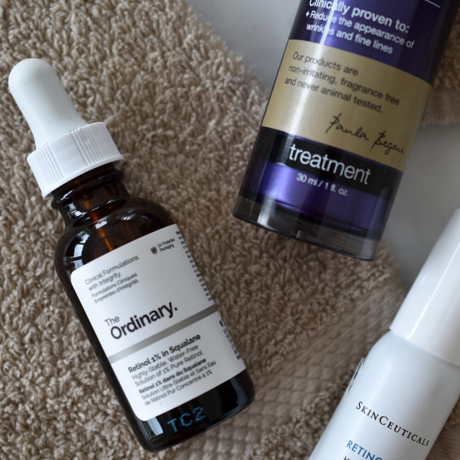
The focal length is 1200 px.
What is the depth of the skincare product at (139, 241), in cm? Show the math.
Edge pixels: (26, 58), (203, 430)
Actual size ≈ 10.5 cm
Size in the image = √((203 − 26)² + (430 − 58)²) = 412 px
Distance from the camera = focal length × actual size ÷ size in the image = 1200 × 10.5 ÷ 412 = 30.6 cm
